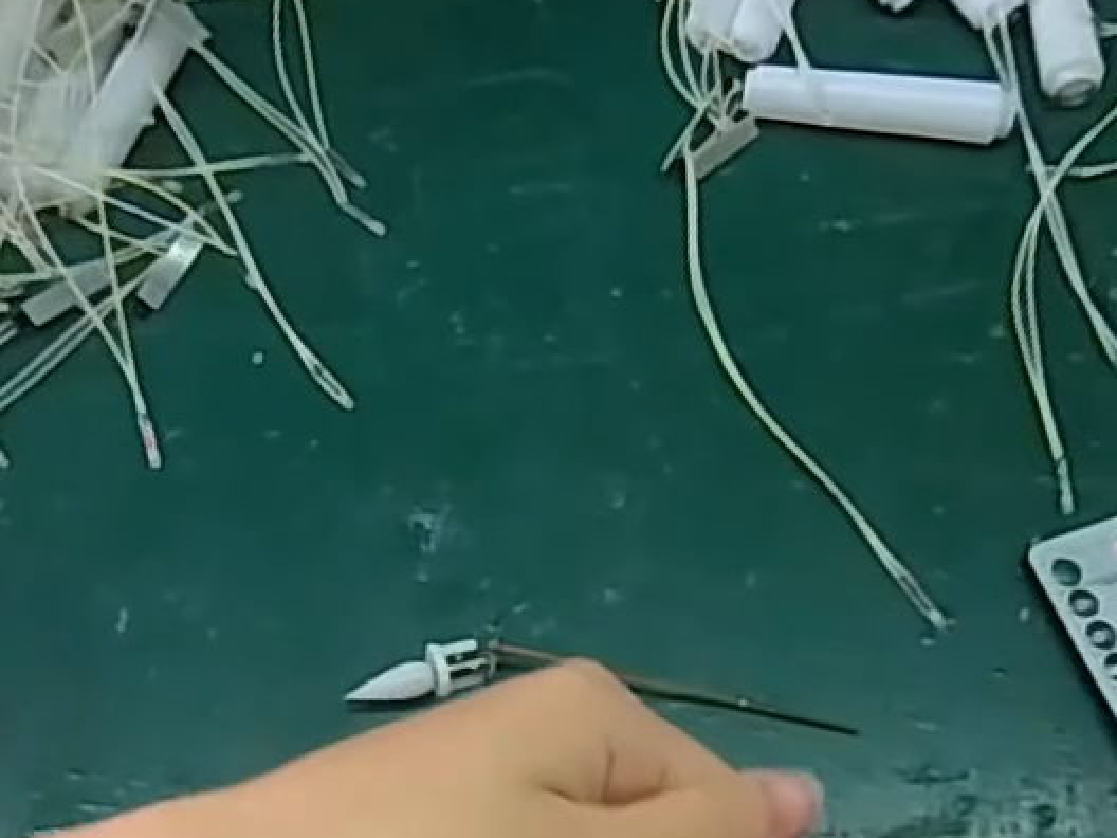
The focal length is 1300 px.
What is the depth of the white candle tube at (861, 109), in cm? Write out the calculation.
Opposite edges: (742, 93), (1015, 117)
Physical size ≈ 9.3 cm
Size in pixels = √((1015 - 742)² + (117 - 93)²) = 274 px
Distance from the camera = focal length × physical size / size in pixels = 1300 × 9.3 / 274 = 44.1 cm
